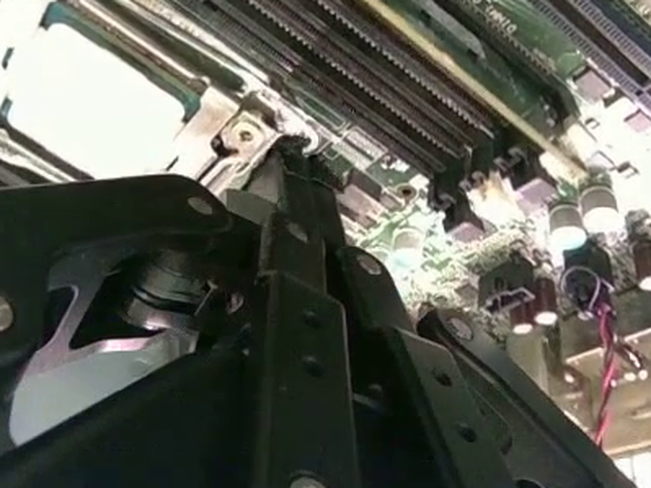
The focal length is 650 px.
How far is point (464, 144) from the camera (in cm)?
15.2
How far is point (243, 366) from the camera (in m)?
0.085
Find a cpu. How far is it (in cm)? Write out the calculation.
Location: (80, 98)
Edges: (27, 67), (161, 154)
Size in the image = √((161 − 27)² + (154 − 67)²) = 160 px
Physical size ≈ 4.0 cm
Distance = focal length × physical size / size in the image = 650 × 4.0 / 160 = 16.2 cm
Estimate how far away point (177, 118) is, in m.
0.164
